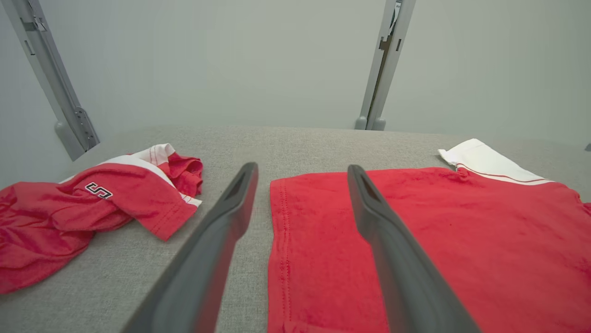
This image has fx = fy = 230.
Pixel (497, 59) is at a depth of 71.5 cm.
In camera coordinates, pixel (366, 205) has a depth of 8.2 cm.
Looking at pixel (324, 136) and pixel (154, 199), what sits nearer the lens is pixel (154, 199).
The real-world distance between pixel (324, 136) and pixel (495, 138) is approximately 38.9 cm.
The z-distance from the camera to pixel (518, 243) is 23.1 cm.
The range from the camera to pixel (495, 138) is 47.9 cm.
The direct distance between pixel (518, 243) and pixel (366, 205) works out to 27.1 cm.
